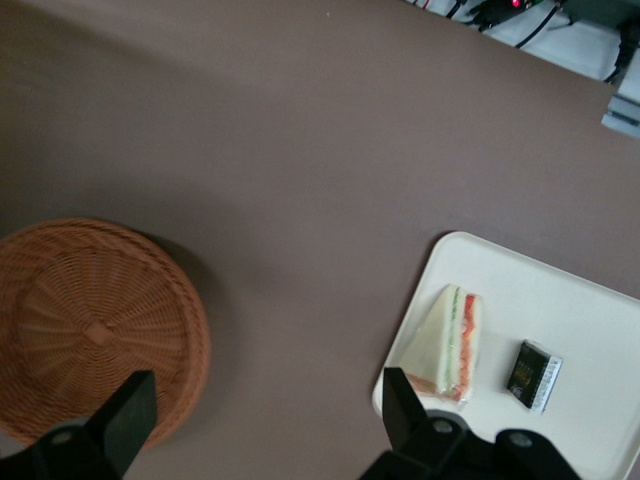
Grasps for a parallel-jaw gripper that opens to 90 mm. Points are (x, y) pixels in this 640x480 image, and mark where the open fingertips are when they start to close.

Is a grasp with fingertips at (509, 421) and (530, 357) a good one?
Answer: No

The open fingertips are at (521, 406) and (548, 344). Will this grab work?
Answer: Yes

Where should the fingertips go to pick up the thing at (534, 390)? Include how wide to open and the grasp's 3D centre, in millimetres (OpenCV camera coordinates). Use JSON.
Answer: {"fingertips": [[514, 403], [550, 345]], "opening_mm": 87, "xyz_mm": [268, 166, 493]}

